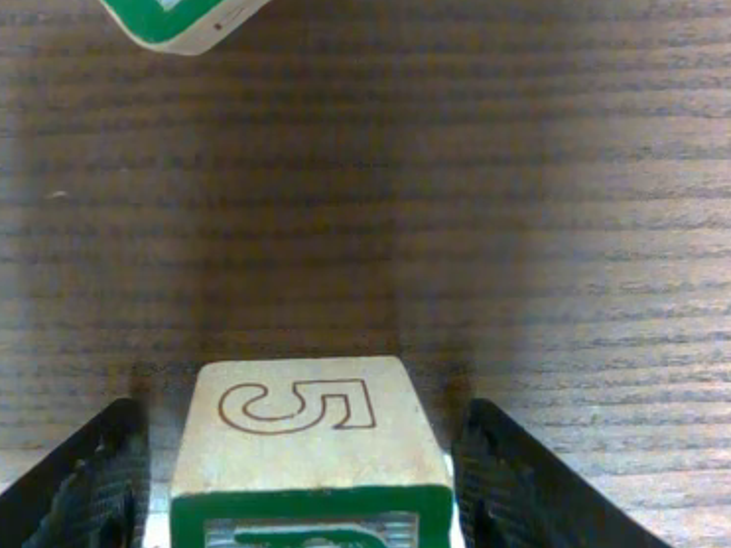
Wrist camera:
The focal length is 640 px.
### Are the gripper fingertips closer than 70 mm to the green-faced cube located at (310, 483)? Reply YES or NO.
YES

